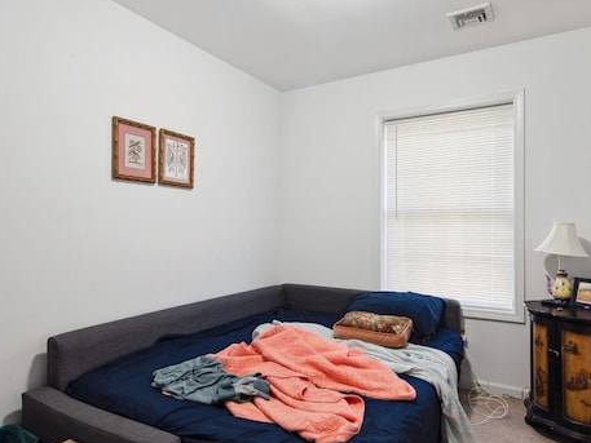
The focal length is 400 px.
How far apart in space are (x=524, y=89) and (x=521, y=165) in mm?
570

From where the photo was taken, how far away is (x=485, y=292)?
3288 mm

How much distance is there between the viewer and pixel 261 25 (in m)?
2.73

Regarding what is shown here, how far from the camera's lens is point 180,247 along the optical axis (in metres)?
2.92

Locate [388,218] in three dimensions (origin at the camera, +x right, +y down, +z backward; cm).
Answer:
(84, -3, -367)

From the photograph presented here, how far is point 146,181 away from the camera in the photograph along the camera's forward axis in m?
2.63

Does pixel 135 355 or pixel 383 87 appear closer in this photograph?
pixel 135 355

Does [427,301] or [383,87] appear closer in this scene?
[427,301]

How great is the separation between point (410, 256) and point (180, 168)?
2112 mm

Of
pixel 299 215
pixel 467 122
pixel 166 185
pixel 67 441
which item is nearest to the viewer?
pixel 67 441

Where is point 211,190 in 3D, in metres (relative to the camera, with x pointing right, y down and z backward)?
(-0.70, -0.26, -3.23)

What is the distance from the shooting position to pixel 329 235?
3833mm

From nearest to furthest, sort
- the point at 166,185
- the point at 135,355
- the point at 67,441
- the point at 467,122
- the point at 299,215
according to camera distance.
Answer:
the point at 67,441
the point at 135,355
the point at 166,185
the point at 467,122
the point at 299,215

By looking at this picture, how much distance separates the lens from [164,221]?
2800 mm

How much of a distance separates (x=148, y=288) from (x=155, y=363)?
59cm

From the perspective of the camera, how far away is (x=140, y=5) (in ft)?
8.03

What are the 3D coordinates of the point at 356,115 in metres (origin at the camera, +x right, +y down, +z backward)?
(0.56, -0.99, -3.73)

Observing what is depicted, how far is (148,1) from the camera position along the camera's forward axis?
240 centimetres

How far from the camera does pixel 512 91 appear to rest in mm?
3088

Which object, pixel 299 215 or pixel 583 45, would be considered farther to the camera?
pixel 299 215

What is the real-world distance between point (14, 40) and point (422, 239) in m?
3.18

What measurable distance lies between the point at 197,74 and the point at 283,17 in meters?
0.84

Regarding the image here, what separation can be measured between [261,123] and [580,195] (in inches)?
103
